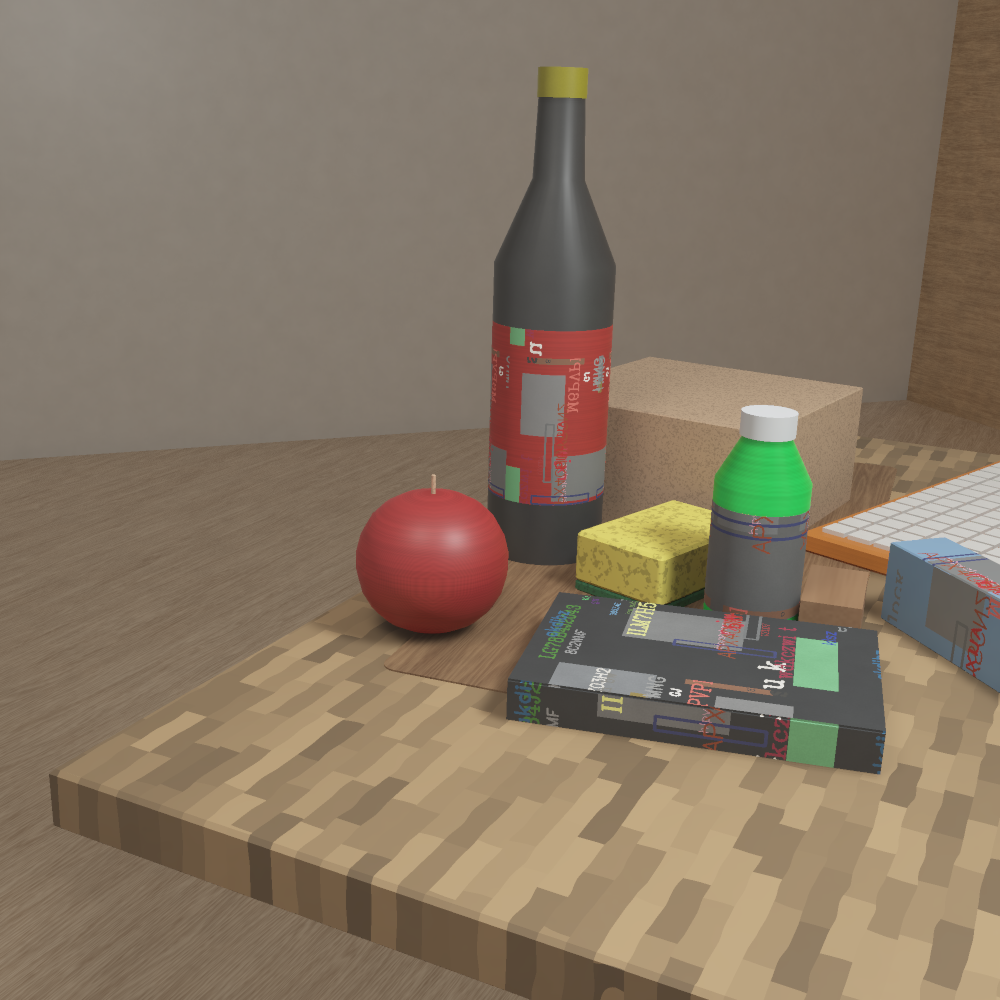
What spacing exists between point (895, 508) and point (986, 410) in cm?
410.8

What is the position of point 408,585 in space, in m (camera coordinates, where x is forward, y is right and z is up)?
(0.636, -0.047, -0.044)

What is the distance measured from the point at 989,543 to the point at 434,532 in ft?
1.27

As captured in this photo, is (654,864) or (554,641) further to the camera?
(554,641)

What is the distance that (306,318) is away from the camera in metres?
4.04

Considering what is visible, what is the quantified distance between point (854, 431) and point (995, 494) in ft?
0.37

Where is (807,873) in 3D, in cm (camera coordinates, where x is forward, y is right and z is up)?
(47.0, 11.8, -14.3)

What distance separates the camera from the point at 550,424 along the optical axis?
29.75 inches

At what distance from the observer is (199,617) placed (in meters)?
2.68

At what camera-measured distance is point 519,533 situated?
0.78 m

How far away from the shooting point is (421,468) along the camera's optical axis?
12.673 ft

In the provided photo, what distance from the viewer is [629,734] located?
567 mm

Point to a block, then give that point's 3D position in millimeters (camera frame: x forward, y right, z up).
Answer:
(834, 596), at (673, 183, -53)

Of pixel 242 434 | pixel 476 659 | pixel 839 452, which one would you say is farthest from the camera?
pixel 242 434

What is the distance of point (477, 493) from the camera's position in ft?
11.89

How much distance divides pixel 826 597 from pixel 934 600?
2.30 inches

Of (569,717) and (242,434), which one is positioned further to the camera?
(242,434)

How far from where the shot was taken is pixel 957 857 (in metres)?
0.48
